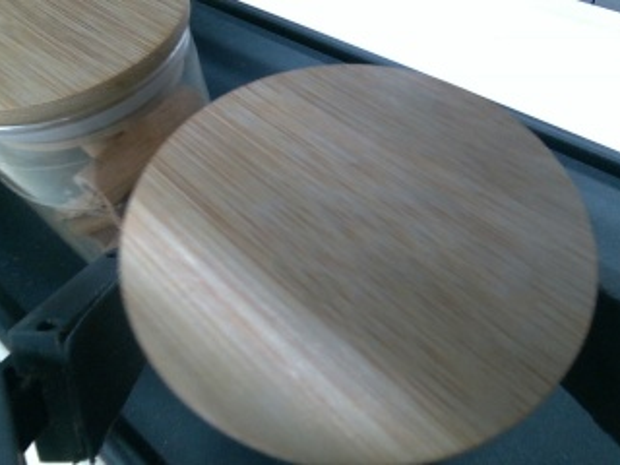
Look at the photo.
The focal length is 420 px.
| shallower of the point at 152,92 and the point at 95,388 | The point at 95,388 |
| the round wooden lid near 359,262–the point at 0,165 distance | 0.099 m |
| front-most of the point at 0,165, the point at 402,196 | The point at 402,196 |
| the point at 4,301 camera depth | 0.152 m |
